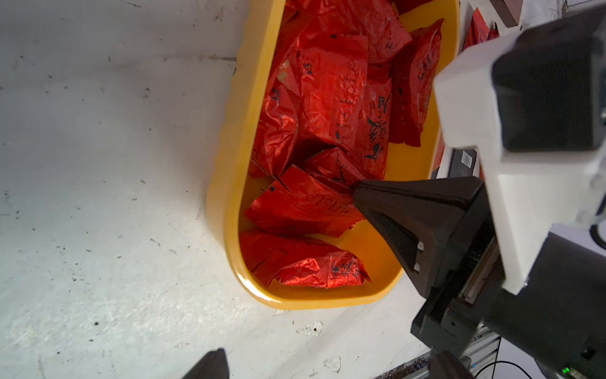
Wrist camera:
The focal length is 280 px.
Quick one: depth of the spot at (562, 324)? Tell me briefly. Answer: Depth: 0.11 m.
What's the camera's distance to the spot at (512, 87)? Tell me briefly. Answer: That's 0.08 m.
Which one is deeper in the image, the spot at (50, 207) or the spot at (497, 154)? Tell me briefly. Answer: Probably the spot at (50, 207).
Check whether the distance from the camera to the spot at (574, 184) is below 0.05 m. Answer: no
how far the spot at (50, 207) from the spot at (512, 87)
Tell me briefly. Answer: That's roughly 0.20 m.
